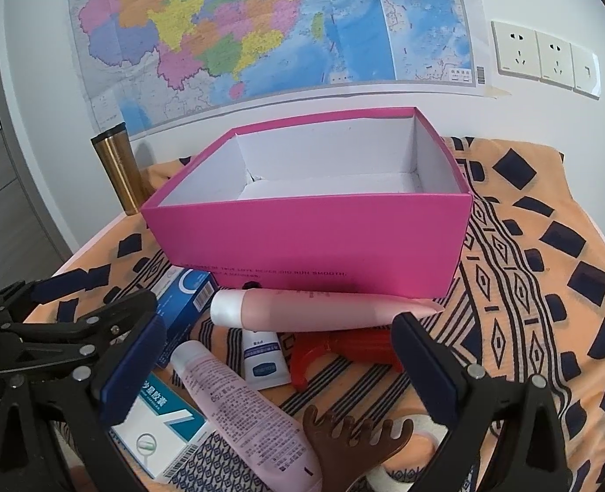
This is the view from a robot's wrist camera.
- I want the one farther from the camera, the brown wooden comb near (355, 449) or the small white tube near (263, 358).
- The small white tube
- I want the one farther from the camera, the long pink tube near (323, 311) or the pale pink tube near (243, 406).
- The long pink tube
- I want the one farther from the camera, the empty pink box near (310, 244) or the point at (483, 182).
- The point at (483, 182)
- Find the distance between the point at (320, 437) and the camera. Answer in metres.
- 0.13 metres
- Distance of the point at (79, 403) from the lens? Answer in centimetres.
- 4 centimetres
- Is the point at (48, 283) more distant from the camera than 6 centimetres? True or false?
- True
